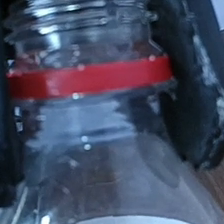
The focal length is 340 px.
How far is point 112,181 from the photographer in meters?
0.059

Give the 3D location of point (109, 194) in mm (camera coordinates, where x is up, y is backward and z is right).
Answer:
(-14, -59, 0)

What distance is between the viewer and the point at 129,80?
57mm

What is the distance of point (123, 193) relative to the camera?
5.9 cm

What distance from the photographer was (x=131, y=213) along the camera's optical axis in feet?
0.192

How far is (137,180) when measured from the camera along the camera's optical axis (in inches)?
2.34

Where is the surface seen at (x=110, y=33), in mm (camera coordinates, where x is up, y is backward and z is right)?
(13, -57, 0)

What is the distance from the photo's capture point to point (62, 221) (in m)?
0.058

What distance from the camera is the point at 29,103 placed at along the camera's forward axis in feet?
0.187

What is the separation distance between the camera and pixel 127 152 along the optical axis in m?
0.060

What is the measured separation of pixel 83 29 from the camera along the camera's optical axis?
0.185 feet

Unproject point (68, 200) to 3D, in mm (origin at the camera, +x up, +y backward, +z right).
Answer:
(-16, -59, -8)
